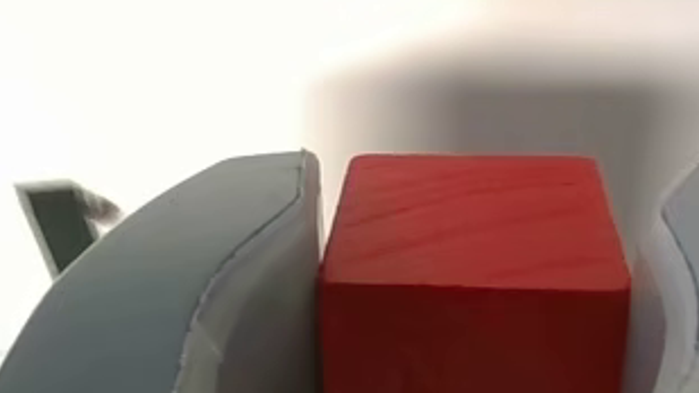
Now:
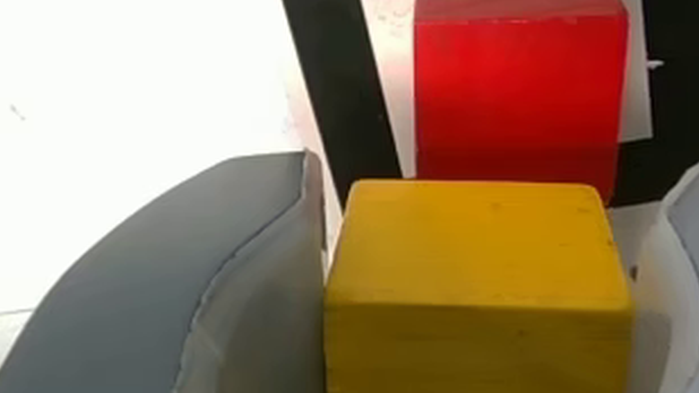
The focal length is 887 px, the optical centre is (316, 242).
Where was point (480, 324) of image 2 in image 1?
moved
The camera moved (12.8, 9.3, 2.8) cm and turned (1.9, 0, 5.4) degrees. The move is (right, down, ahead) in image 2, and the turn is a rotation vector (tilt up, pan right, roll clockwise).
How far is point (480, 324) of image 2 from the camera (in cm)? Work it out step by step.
In image 1: it moved, so can't triangulate
Estimated depth ≈ 10.8 cm
